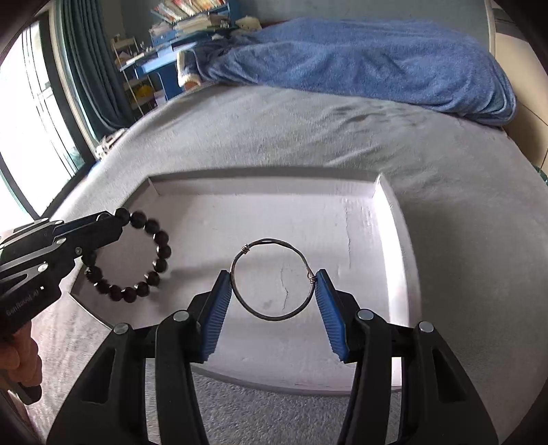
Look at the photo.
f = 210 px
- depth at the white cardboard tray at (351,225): 191 millimeters
